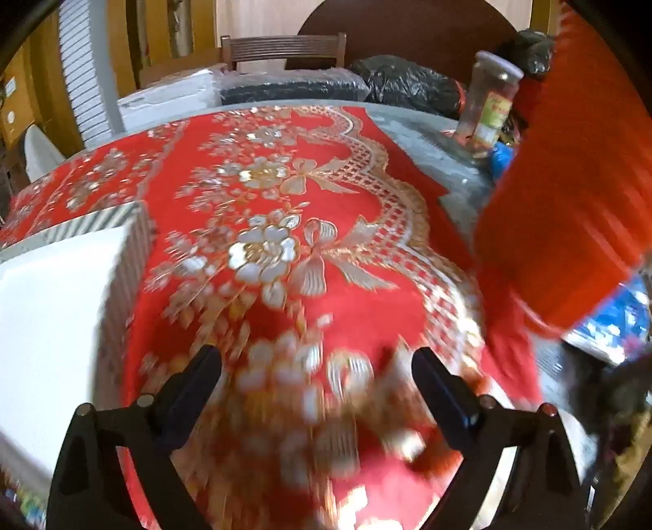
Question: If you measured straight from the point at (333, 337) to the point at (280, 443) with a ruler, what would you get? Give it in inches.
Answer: 2.6 inches

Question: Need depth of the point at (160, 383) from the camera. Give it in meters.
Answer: 0.115 meters

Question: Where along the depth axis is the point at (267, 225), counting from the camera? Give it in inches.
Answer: 7.3 inches

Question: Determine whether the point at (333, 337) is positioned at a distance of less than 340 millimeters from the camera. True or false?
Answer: True

